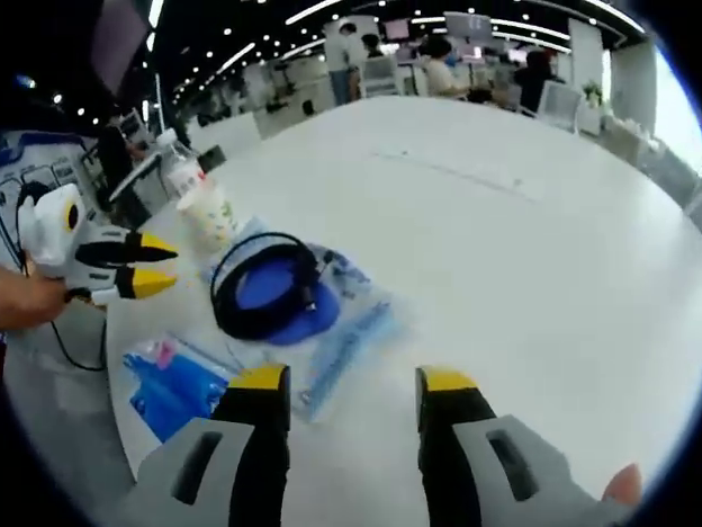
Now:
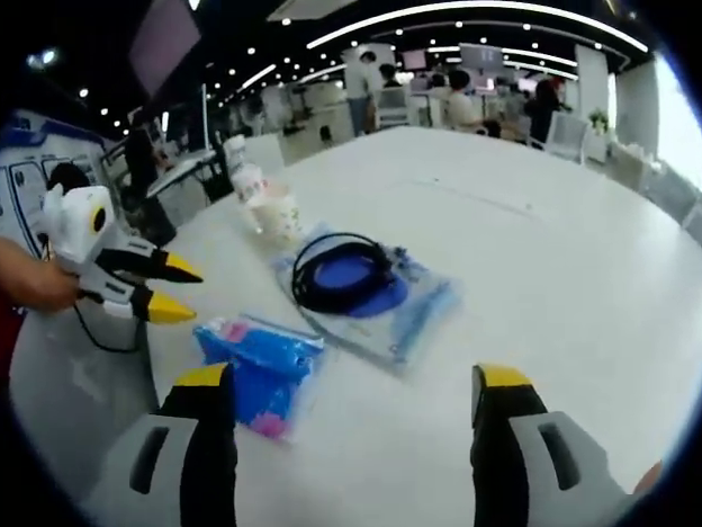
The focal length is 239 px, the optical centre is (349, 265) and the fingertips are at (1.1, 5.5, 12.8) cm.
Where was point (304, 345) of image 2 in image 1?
[216, 379]
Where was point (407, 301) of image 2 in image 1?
[337, 324]
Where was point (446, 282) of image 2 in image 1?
[386, 301]
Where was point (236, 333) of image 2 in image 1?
[165, 357]
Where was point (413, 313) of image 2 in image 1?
[339, 344]
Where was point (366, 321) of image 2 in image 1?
[284, 351]
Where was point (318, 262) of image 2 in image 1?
[244, 271]
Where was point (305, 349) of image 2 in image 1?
[216, 385]
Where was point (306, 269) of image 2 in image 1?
[228, 281]
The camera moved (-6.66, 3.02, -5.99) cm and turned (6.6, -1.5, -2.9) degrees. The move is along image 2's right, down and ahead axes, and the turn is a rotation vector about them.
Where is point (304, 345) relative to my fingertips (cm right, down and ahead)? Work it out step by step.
Match in image 1: (216, 379)
Lens distortion: too large to triangulate
Depth by eye ≈ 20.7 cm
Right of the camera ≈ -4.1 cm
Down from the camera ≈ 7.3 cm
From the fingertips = (right, down, depth) - fingertips = (-4.1, 7.3, 20.7) - (1.1, 5.5, 12.8) = (-5.2, 1.8, 7.9) cm
Between the fingers? no
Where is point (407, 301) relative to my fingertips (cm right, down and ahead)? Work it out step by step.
Match in image 1: (337, 324)
Lens distortion: small
Corrected for the turn = (337, 324) rotated by (-6.6, 1.5, 2.9) degrees = (339, 354)
Disparity in x = 339 - 407 = -68 px
Pixels from centre = 339 - 349 = -10 px
Depth = (focal length × move right - pixels from centre × move ahead) / disparity = (239 × (-6.66) - (-10) × (-5.99)) / (-68) = (-1591.74 - 59.9) / (-68) = -1651.64 / (-68) = 24.3 cm
Right of the camera ≈ 6.1 cm
Down from the camera ≈ 3.8 cm
From the fingertips = (right, down, depth) - fingertips = (6.1, 3.8, 24.3) - (1.1, 5.5, 12.8) = (5.0, -1.7, 11.5) cm
Between the fingers? no
